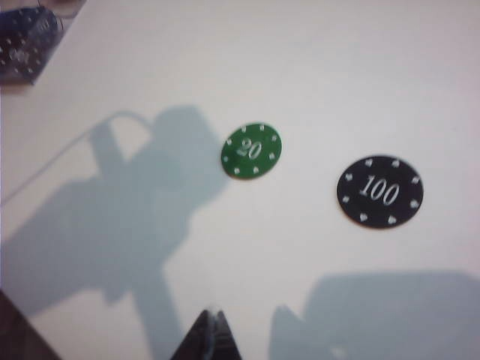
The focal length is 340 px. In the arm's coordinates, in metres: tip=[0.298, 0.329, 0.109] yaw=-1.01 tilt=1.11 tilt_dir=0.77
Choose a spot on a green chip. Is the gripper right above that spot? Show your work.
Green chip: pixel (251, 150)
Spot straight below the gripper: (286, 336)
Error right in the image ≈ -0.017 m
Error up in the image ≈ 0.101 m
Image right, in the arm's axes = (cos(yaw), sin(yaw)) = (cos(-1.01), sin(-1.01)) = (0.532, -0.847)
Image up, in the arm's axes = (-sin(yaw), cos(yaw)) = (0.847, 0.532)
Move = error right × image right + error up × image up = -0.017 × (0.532, -0.847) + 0.101 × (0.847, 0.532) = (0.077, 0.068) m
Target = tip + move = (0.298, 0.329) + (0.077, 0.068) = (0.375, 0.397) m
Distance to move = √(0.077² + 0.068²) = 0.103 m
Lined up (within 0.02 m)? 0.103 ≥ 0.02, so no
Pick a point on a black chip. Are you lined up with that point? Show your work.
Black chip: pixel (379, 191)
Spot straight below the gripper: (286, 336)
Error right in the image ≈ 0.049 m
Error up in the image ≈ 0.063 m
Image right, in the arm's axes = (cos(yaw), sin(yaw)) = (cos(-1.01), sin(-1.01)) = (0.532, -0.847)
Image up, in the arm's axes = (-sin(yaw), cos(yaw)) = (0.847, 0.532)
Move = error right × image right + error up × image up = 0.049 × (0.532, -0.847) + 0.063 × (0.847, 0.532) = (0.079, -0.008) m
Target = tip + move = (0.298, 0.329) + (0.079, -0.008) = (0.377, 0.321) m
Distance to move = √(0.079² + (-0.008)²) = 0.079 m
Lined up (within 0.02 m)? 0.079 ≥ 0.02, so no
